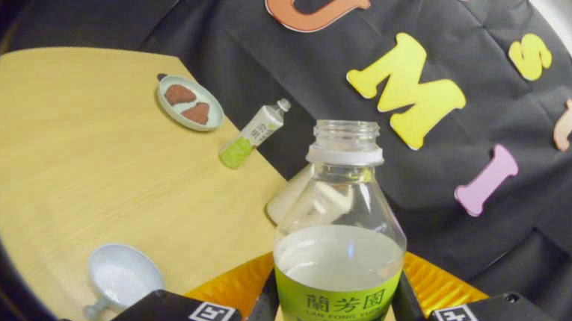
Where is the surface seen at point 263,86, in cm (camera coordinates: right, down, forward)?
(-7.6, -25.7, 70.4)

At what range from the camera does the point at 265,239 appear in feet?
1.543

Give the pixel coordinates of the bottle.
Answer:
(336, 254)

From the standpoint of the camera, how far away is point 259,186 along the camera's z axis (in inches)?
23.95

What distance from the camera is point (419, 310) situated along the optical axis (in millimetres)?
64

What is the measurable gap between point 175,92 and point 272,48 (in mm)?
332

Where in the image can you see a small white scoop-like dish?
(120, 276)

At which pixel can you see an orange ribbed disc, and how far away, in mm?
[445, 288], 73 mm

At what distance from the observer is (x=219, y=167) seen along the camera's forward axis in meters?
0.549

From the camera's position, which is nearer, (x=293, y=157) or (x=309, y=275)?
(x=309, y=275)

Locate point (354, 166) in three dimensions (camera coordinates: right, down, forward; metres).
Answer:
(0.027, 0.003, 0.092)

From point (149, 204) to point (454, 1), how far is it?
1.090 metres

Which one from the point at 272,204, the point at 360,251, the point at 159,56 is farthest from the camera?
the point at 159,56

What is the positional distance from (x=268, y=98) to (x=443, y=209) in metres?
0.728

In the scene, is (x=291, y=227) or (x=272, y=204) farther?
(x=272, y=204)

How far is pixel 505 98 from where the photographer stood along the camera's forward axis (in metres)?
0.565

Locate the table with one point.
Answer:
(78, 157)

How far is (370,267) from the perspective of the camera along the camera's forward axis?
0.082 m

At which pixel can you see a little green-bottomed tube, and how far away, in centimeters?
[250, 139], 50.8 centimeters

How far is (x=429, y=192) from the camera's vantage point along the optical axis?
2.274 ft

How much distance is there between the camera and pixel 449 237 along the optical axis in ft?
2.340

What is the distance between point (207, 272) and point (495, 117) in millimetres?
962
